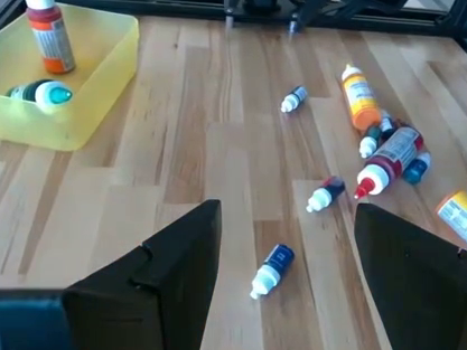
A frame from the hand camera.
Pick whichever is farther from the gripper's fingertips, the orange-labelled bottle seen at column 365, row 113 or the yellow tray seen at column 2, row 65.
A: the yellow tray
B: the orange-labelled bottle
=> A
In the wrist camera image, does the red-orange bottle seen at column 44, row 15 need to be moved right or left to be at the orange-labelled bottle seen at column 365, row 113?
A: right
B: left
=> A
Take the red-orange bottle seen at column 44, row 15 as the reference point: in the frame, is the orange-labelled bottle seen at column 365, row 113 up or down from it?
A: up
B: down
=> B
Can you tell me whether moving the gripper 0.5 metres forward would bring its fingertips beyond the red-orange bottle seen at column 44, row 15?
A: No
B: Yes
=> B
